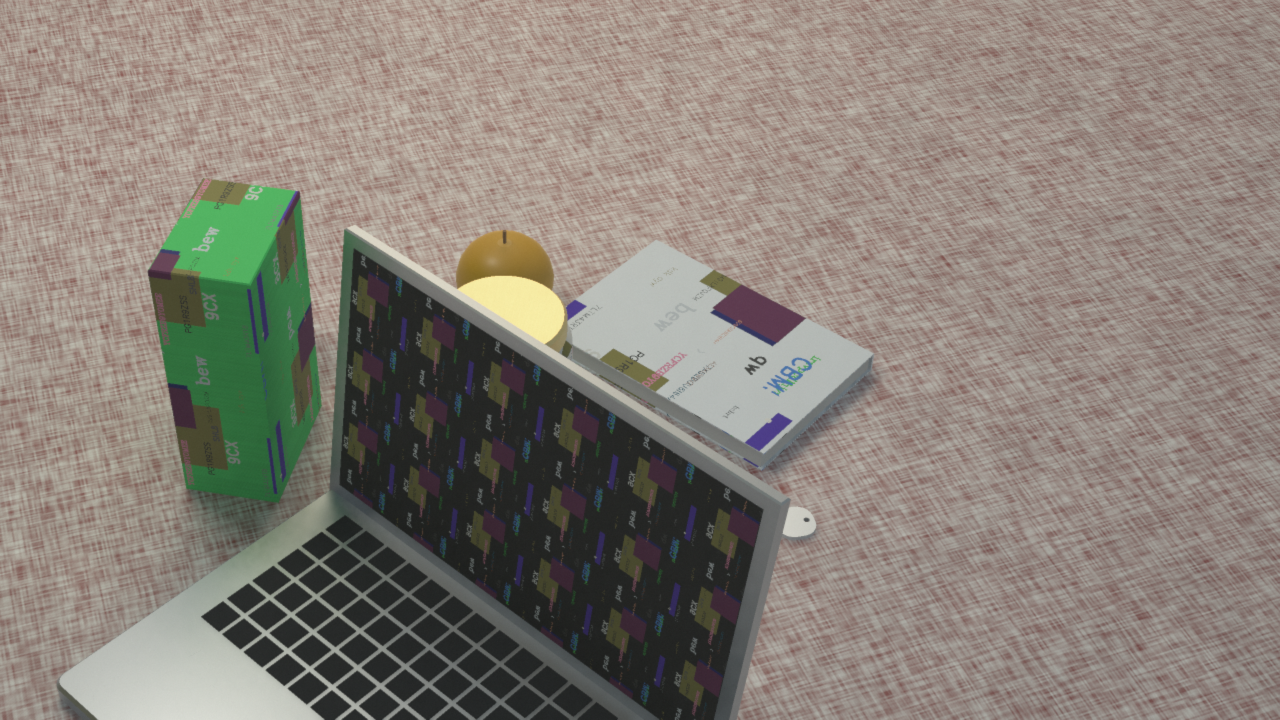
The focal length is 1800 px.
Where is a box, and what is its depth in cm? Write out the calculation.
Location: (238, 337)
Edges: (218, 180), (251, 498)
Span in pixels = sqrt((251 - 218)^2 + (498 - 180)^2) = 320 px
True span ≈ 20.0 cm
Depth = focal length * true span / span in pixels = 1800 * 20.0 / 320 = 112.5 cm
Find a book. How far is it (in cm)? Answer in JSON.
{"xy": [712, 353], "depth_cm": 123.0}
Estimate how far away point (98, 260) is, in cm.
130.1
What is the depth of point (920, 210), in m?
1.389
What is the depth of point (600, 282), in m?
1.282
